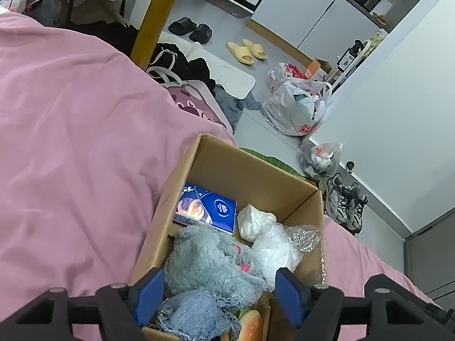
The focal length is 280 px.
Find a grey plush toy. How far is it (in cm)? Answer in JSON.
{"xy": [207, 260], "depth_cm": 22.7}
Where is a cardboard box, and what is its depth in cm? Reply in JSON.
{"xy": [214, 165], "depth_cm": 30.4}
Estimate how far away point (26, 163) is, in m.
0.258
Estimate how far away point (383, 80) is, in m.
0.992
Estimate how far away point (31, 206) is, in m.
0.241
